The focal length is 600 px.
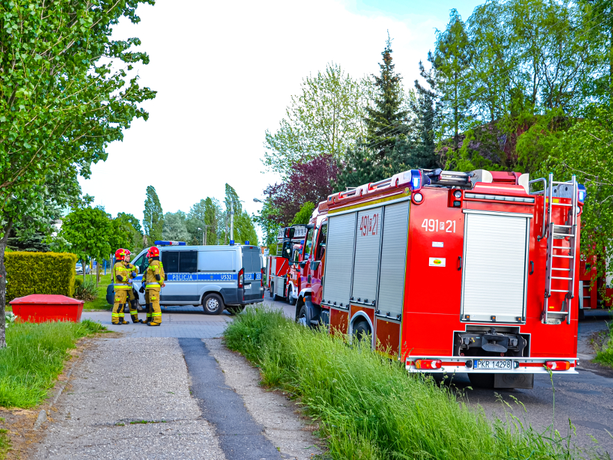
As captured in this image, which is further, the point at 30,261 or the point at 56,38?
the point at 30,261

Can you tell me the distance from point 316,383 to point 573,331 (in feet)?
12.0

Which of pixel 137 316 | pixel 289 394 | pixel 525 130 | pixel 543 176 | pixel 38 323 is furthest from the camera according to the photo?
pixel 525 130

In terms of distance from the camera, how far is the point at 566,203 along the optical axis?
7.92 meters

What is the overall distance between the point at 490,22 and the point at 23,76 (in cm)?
2665

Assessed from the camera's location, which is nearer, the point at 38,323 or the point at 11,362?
the point at 11,362

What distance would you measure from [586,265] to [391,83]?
24.3 meters

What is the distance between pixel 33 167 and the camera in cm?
618

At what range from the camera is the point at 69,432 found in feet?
19.0

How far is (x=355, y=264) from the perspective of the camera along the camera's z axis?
382 inches

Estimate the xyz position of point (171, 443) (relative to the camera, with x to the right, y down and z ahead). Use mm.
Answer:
(-1201, 1896, 5362)

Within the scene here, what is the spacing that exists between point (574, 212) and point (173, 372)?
601 centimetres

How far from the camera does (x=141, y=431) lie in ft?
18.9

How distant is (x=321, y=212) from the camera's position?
1214cm

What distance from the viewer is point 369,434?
498 centimetres

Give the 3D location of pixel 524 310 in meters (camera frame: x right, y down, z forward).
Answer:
(2.88, 1.06, 7.87)

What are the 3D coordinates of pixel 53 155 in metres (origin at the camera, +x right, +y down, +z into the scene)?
(-2.76, -0.81, 6.60)

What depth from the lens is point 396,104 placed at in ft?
131

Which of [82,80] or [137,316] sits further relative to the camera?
[137,316]

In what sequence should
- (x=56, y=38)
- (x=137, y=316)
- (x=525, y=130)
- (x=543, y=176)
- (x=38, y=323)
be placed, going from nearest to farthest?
(x=56, y=38), (x=38, y=323), (x=137, y=316), (x=543, y=176), (x=525, y=130)

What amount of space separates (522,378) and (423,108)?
33.4 meters

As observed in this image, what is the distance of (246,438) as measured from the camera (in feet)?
18.4

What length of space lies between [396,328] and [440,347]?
60 centimetres
